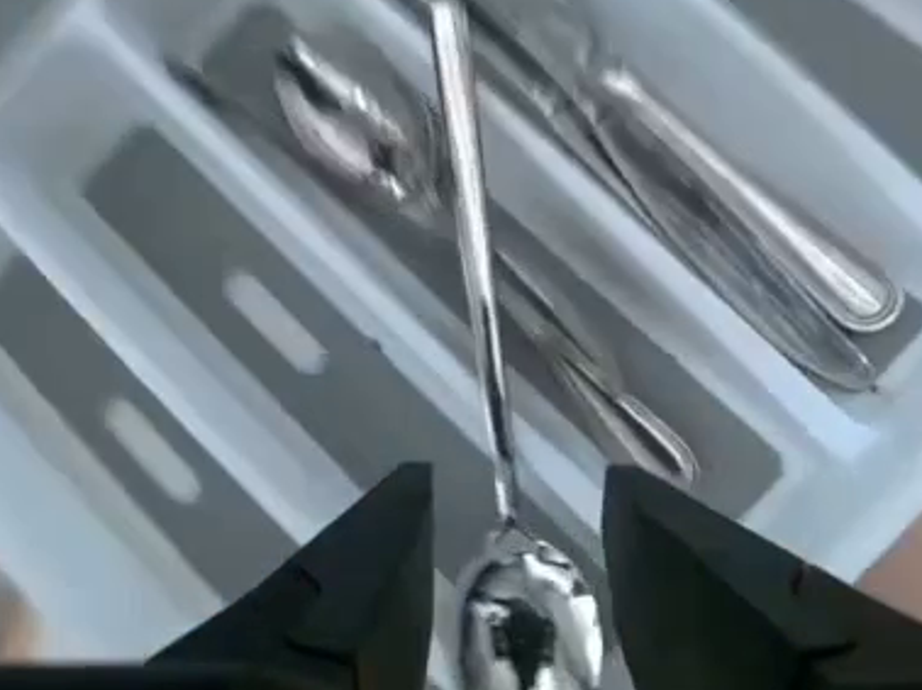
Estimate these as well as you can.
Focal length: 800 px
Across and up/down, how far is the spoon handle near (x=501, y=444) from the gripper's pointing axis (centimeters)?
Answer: 0.3 centimetres to the right / 5.2 centimetres down.
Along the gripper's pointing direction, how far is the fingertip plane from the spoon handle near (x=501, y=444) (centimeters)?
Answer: 11.9 centimetres.
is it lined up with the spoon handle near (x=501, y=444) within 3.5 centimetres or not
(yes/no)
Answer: No.
